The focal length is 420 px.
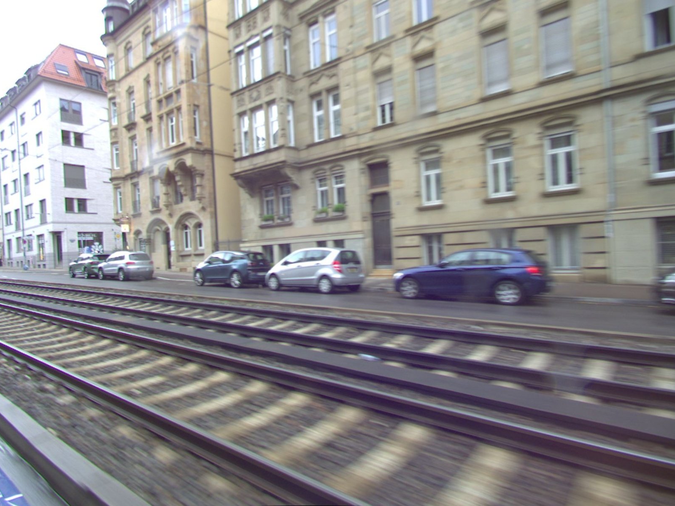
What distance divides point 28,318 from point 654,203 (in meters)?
17.1

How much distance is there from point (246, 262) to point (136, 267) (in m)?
9.96

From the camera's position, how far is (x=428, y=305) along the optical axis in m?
11.0

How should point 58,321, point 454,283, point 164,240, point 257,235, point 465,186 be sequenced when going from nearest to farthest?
point 58,321
point 454,283
point 465,186
point 257,235
point 164,240

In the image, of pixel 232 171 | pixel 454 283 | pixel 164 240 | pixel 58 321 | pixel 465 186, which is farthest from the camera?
pixel 164 240

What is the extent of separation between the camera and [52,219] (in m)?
42.3

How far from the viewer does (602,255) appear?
1346cm

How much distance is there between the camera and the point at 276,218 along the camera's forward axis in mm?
22163

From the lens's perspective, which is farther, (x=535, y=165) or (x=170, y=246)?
(x=170, y=246)

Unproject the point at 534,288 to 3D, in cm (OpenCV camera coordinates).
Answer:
(469, 83, 1037)

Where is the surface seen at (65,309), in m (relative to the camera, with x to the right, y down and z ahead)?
(-7.11, 1.43, 10.61)

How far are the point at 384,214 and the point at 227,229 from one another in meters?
12.3

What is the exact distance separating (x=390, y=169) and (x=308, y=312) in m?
10.3

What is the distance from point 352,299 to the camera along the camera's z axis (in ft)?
41.5

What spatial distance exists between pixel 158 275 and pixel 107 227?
2396 centimetres

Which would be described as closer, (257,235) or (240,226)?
(257,235)

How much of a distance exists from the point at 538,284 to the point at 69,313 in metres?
11.4

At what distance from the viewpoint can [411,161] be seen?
17370 mm

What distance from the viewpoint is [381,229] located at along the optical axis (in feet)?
65.5

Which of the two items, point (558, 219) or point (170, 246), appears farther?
point (170, 246)

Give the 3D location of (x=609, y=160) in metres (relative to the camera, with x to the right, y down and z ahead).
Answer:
(8.23, -2.72, 13.28)

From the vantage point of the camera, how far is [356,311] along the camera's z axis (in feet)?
28.4

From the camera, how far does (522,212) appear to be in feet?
48.7
